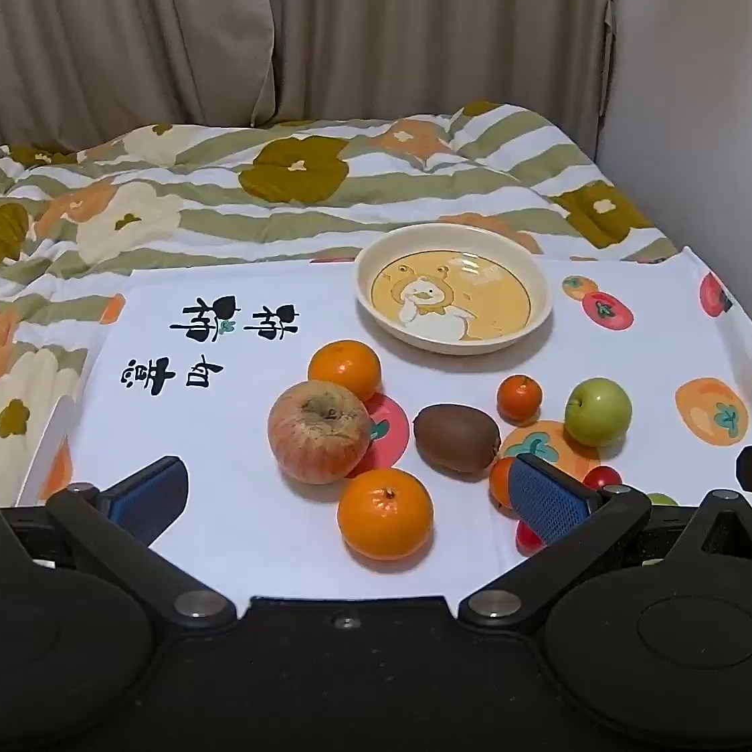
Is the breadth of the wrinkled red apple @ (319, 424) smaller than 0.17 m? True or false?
true
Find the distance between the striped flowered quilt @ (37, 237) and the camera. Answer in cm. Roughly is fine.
99 cm
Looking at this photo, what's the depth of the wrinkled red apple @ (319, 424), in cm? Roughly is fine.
32 cm
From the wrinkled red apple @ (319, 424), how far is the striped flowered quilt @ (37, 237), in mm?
1022 mm
